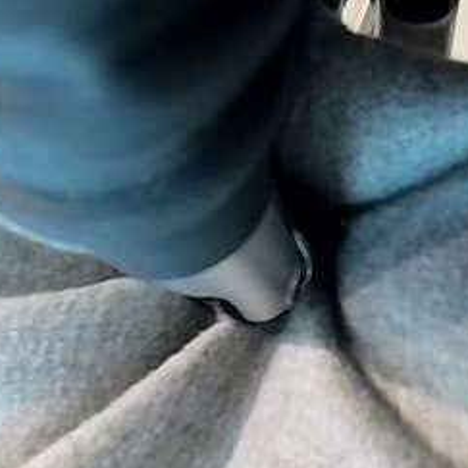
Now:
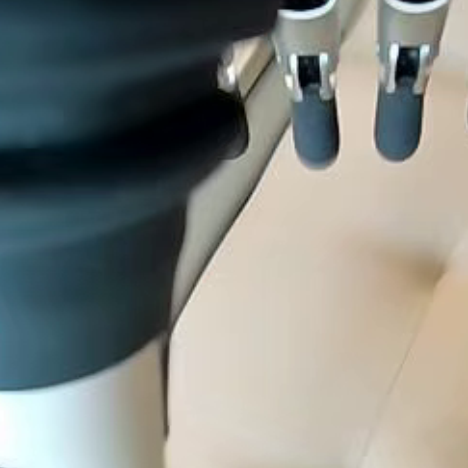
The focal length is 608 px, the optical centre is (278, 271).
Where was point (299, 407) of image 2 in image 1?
hidden
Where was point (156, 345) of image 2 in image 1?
on the gripper
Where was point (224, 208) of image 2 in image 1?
hidden
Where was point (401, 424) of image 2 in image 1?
out of view
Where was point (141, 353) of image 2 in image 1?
on the gripper
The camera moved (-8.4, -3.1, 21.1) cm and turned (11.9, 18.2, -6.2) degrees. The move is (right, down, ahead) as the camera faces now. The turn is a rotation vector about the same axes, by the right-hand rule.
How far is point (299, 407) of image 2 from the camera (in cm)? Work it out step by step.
Match in image 1: hidden, so can't triangulate
Depth ≈ 51.6 cm
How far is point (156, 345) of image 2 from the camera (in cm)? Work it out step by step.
Match in image 1: it moves with the camera, so can't triangulate
Depth ≈ 8.2 cm
